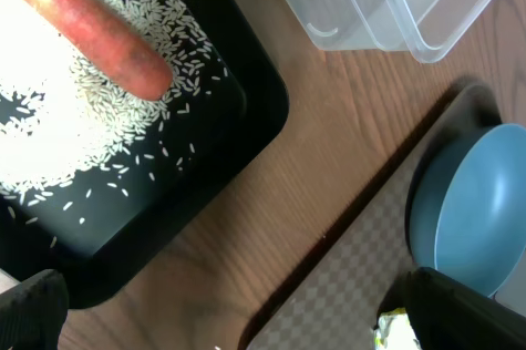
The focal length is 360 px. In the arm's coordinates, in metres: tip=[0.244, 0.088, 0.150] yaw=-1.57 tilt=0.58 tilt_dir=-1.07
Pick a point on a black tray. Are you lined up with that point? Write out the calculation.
Black tray: pixel (103, 250)
Spot straight below the gripper: (114, 172)
Gap right in the image ≈ -0.010 m
Gap up in the image ≈ -0.051 m
Image right, in the arm's axes = (cos(yaw), sin(yaw)) = (cos(-1.57), sin(-1.57)) = (0.001, -1.000)
Image up, in the arm's axes = (-sin(yaw), cos(yaw)) = (1.000, 0.001)
Move = gap right * image right + gap up * image up = -0.010 * (0.001, -1.000) + (-0.051) * (1.000, 0.001) = (-0.051, 0.010) m
New position = tip + move = (0.244, 0.088) + (-0.051, 0.010) = (0.193, 0.098) m
Distance to move = sqrt((-0.051)^2 + 0.010^2) = 0.052 m
Lined up (within 0.02 m)? 0.052 >= 0.02, so no
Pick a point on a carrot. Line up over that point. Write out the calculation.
Carrot: pixel (69, 6)
Spot straight below the gripper: (114, 172)
Gap right in the image ≈ -0.022 m
Gap up in the image ≈ 0.093 m
Image right, in the arm's axes = (cos(yaw), sin(yaw)) = (cos(-1.57), sin(-1.57)) = (0.001, -1.000)
Image up, in the arm's axes = (-sin(yaw), cos(yaw)) = (1.000, 0.001)
Move = gap right * image right + gap up * image up = -0.022 * (0.001, -1.000) + 0.093 * (1.000, 0.001) = (0.093, 0.022) m
New position = tip + move = (0.244, 0.088) + (0.093, 0.022) = (0.337, 0.110) m
Distance to move = sqrt(0.093^2 + 0.022^2) = 0.096 m
Already lined up (within 0.02 m)? 0.096 >= 0.02, so no
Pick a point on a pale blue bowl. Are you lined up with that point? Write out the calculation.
Pale blue bowl: pixel (476, 197)
Spot straight below the gripper: (114, 172)
Gap right in the image ≈ 0.413 m
Gap up in the image ≈ -0.070 m
Image right, in the arm's axes = (cos(yaw), sin(yaw)) = (cos(-1.57), sin(-1.57)) = (0.001, -1.000)
Image up, in the arm's axes = (-sin(yaw), cos(yaw)) = (1.000, 0.001)
Move = gap right * image right + gap up * image up = 0.413 * (0.001, -1.000) + (-0.070) * (1.000, 0.001) = (-0.070, -0.413) m
New position = tip + move = (0.244, 0.088) + (-0.070, -0.413) = (0.174, -0.325) m
Distance to move = sqrt((-0.070)^2 + (-0.413)^2) = 0.419 m
Lined up (within 0.02 m)? 0.419 >= 0.02, so no
